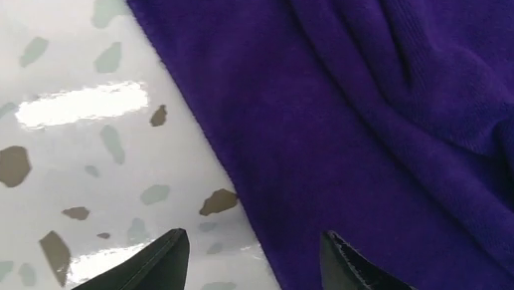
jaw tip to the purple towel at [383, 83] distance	86 millimetres
